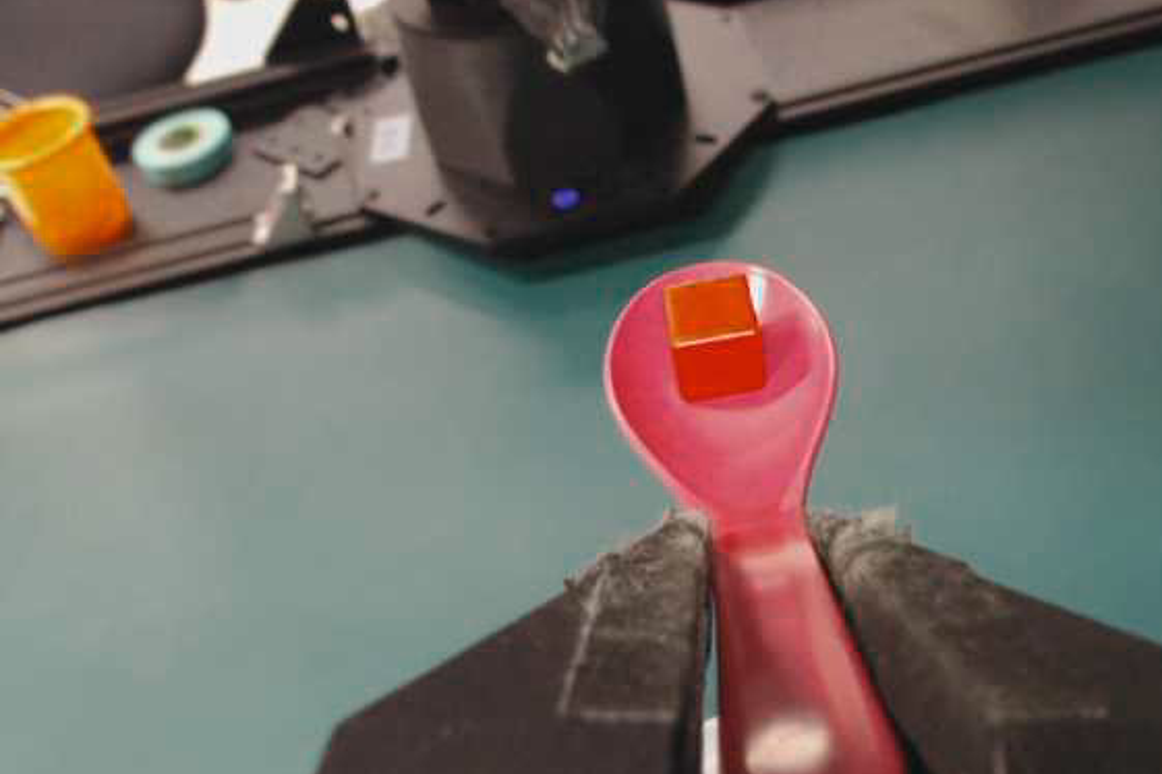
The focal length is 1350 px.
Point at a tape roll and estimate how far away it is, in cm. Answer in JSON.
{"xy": [179, 145], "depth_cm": 72.0}
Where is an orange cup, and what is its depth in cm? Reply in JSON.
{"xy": [56, 174], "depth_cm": 63.9}
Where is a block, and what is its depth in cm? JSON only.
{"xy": [715, 334], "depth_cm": 17.9}
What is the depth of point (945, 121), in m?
0.61
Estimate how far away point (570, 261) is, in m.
0.58
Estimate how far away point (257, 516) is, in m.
0.51
